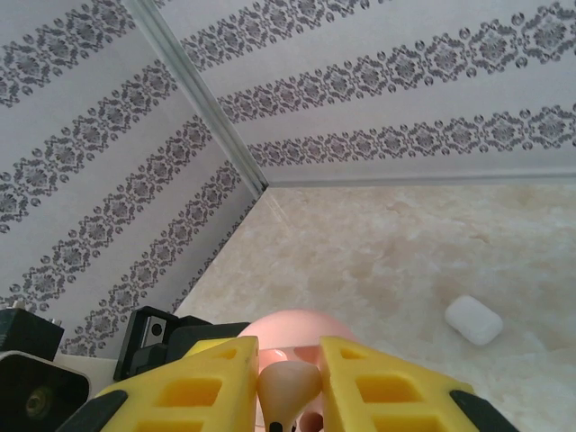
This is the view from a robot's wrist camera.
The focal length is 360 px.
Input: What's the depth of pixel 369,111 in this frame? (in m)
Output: 0.630 m
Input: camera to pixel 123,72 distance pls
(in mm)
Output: 682 mm
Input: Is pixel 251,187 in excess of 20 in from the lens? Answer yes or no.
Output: Yes
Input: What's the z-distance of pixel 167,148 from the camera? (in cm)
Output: 76.1 cm
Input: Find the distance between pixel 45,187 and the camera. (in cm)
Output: 59.4 cm
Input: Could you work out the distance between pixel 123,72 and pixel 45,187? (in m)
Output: 0.264 m
